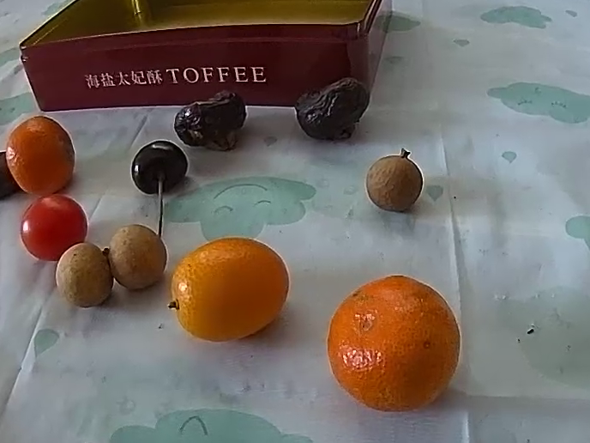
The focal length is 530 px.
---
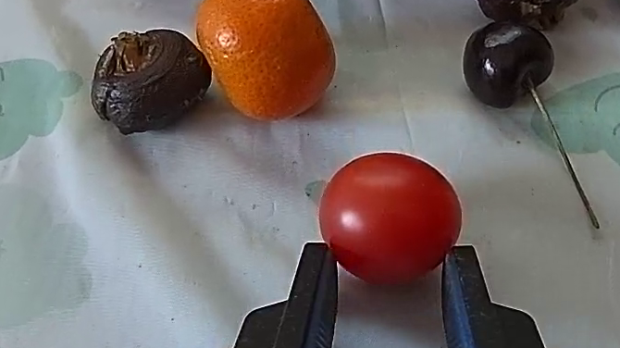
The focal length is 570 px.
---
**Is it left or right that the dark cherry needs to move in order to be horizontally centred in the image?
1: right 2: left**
2

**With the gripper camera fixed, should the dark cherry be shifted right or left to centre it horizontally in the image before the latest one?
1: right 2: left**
1

